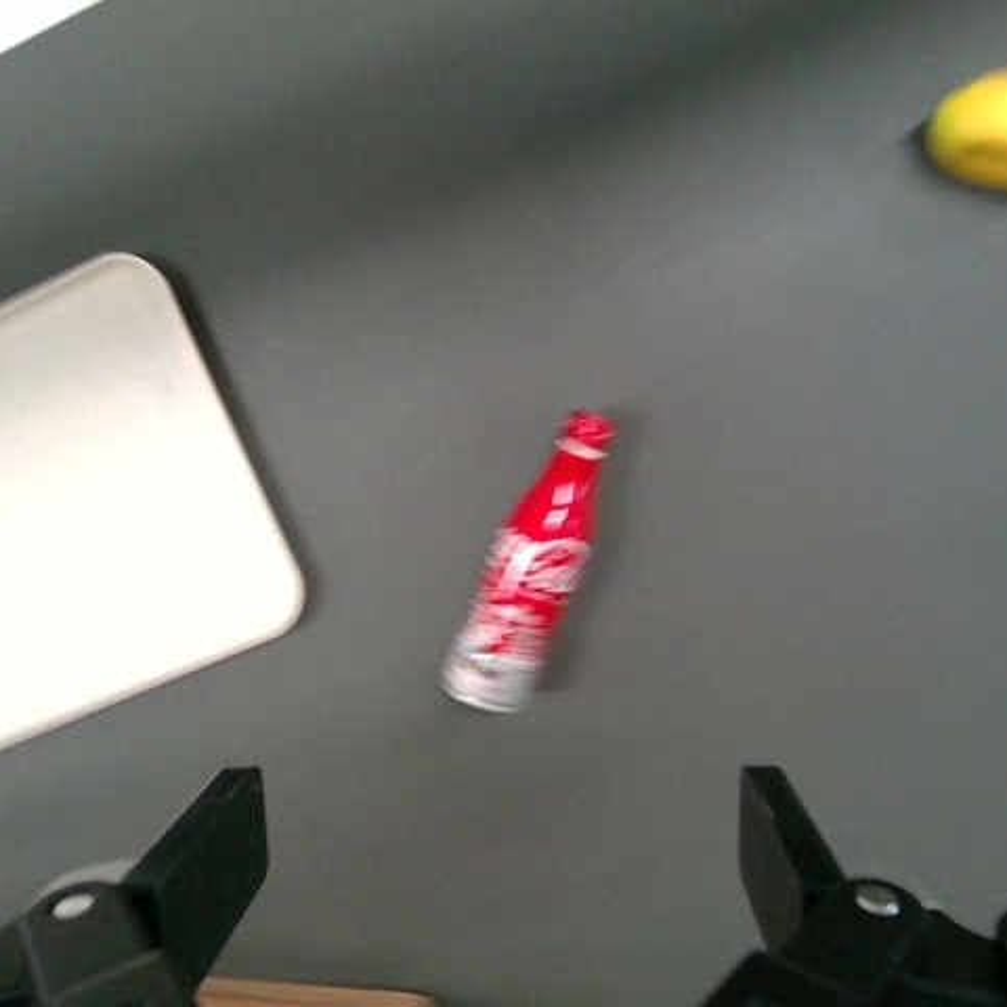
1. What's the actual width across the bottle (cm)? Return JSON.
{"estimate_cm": 5.5}
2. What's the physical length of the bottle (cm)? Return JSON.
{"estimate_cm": 18.9}
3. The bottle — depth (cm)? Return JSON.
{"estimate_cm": 46.1}
